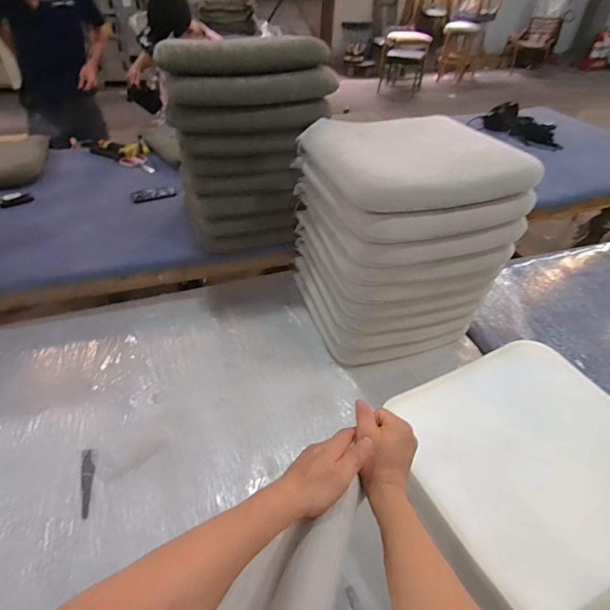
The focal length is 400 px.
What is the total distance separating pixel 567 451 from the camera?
0.67m

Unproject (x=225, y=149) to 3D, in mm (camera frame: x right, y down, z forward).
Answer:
(-218, -426, 1104)

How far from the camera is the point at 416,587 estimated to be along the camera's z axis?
0.39 meters

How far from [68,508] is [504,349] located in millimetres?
997

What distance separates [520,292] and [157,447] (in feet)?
4.08

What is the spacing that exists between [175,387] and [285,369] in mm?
300

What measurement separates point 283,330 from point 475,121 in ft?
6.09

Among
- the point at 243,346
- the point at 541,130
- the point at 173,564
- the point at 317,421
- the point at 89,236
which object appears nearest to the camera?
the point at 173,564

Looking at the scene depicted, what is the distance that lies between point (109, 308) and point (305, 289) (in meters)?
0.65

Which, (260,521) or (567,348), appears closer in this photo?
(260,521)

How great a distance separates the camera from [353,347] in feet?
3.61

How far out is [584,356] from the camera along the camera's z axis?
1.19 meters

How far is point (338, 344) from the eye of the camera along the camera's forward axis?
1.09 metres

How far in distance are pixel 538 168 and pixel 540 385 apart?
17.15 inches

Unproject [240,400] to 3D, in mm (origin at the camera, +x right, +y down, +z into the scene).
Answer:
(-166, 248, 1046)

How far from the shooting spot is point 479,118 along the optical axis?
7.506ft

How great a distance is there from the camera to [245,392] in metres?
1.07

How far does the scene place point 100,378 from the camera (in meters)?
1.09

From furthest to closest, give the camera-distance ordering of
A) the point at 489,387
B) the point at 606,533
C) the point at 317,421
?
the point at 317,421 > the point at 489,387 > the point at 606,533

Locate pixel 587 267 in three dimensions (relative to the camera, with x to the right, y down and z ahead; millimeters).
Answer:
(1136, -152, 1620)

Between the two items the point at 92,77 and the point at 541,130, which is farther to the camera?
the point at 541,130

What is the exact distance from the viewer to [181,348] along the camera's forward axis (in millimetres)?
1185

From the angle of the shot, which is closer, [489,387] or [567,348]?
[489,387]
